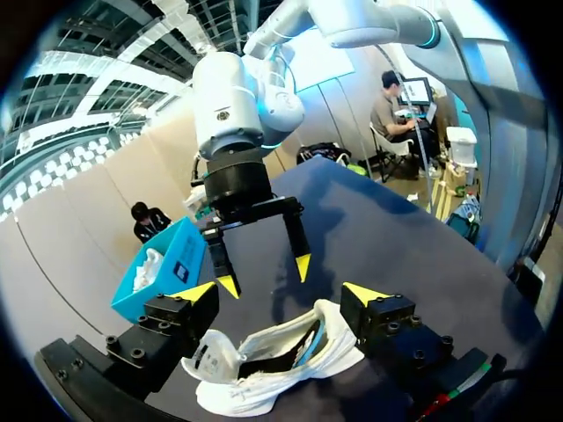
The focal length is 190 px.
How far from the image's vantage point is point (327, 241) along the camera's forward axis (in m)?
0.43

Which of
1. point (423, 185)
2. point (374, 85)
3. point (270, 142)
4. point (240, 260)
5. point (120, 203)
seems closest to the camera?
point (270, 142)

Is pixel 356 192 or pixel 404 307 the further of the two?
pixel 356 192

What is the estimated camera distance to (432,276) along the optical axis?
0.748 ft

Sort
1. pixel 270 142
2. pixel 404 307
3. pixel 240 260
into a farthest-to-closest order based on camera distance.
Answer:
pixel 240 260 → pixel 270 142 → pixel 404 307

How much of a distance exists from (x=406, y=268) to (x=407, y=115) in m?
2.31

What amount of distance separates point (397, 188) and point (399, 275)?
1719 mm

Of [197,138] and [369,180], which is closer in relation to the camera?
[197,138]

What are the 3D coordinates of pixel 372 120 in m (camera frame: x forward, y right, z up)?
(1.527, 0.927, 0.948)

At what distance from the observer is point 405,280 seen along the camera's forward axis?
0.26m

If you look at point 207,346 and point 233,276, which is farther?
point 233,276

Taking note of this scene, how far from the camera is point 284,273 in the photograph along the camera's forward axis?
410 millimetres

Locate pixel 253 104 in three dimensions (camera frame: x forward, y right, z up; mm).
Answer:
(231, -38, 160)

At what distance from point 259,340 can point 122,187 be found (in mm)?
2585

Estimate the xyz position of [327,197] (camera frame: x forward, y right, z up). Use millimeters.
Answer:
(589, 154, 58)

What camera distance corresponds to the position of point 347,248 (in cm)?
38.5

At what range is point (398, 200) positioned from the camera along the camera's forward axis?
415mm

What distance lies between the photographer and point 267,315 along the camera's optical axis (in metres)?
0.33

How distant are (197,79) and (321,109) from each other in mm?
1963

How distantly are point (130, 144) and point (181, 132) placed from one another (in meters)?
0.79

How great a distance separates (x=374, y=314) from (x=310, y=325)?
178mm

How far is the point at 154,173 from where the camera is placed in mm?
2137

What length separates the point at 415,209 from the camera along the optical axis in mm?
361
